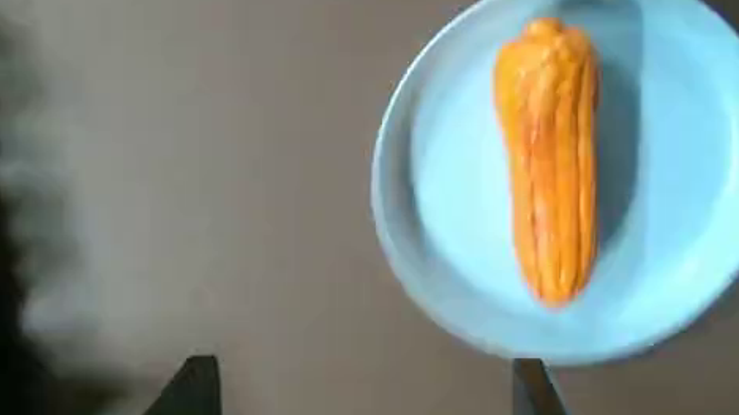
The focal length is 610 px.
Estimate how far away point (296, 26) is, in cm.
27.7
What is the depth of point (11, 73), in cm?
28.1
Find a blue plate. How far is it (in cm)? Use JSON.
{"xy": [687, 115], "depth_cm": 28.7}
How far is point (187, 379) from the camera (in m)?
0.129
